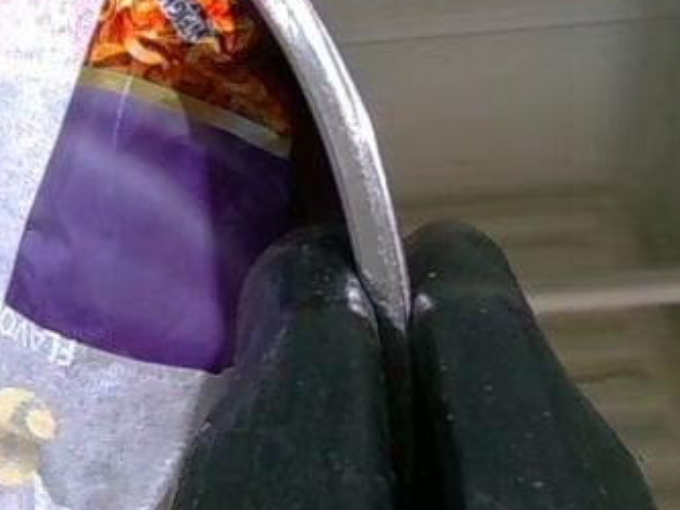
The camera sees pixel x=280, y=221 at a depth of 11.5 centimeters.
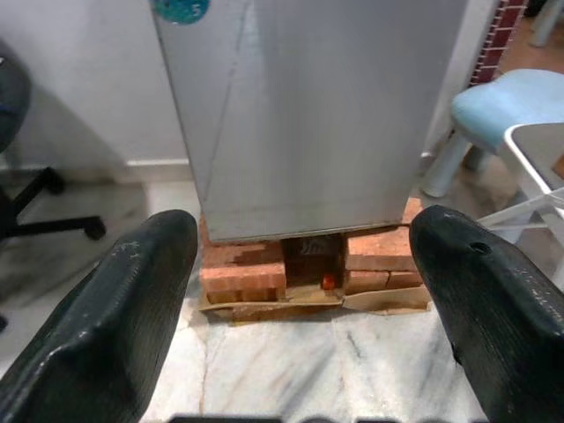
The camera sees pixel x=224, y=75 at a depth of 57.0 centimeters.
